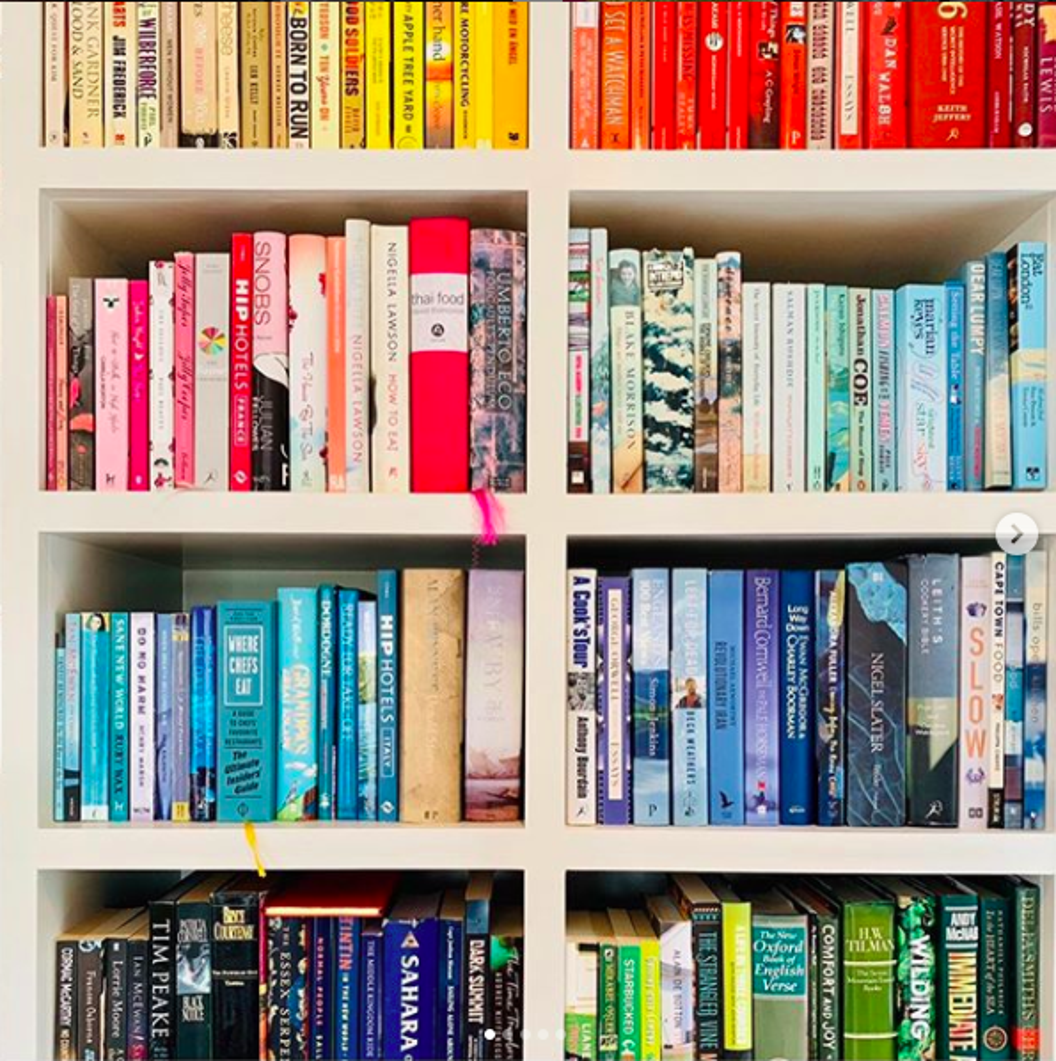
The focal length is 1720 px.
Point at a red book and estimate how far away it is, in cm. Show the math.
Position in the image: (439, 353)
Edge pixels: (439, 219), (439, 492)
Size in pixels = 492 - 219 = 273 px
Real size: about 25.3 cm
Distance = focal length * real size / size in pixels = 1720 * 25.3 / 273 = 159.4 cm
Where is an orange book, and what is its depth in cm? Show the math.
Position in the image: (336, 364)
Edge pixels: (336, 236), (336, 492)
Size in pixels = 492 - 236 = 256 px
Real size: about 23.7 cm
Distance = focal length * real size / size in pixels = 1720 * 23.7 / 256 = 159.2 cm
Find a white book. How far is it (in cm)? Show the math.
Position in the image: (973, 689)
Edge pixels: (973, 831), (977, 558)
Size in pixels = sqrt((977 - 973)^2 + (831 - 558)^2) = 273 px
Real size: about 25.2 cm
Distance = focal length * real size / size in pixels = 1720 * 25.2 / 273 = 158.8 cm
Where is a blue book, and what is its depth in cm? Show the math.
Position in the image: (726, 698)
Edge pixels: (726, 572), (726, 824)
Size in pixels = 824 - 572 = 252 px
Real size: about 23.4 cm
Distance = focal length * real size / size in pixels = 1720 * 23.4 / 252 = 159.7 cm
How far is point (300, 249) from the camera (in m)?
1.605
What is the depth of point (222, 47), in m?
1.602
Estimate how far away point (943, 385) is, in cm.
160.1
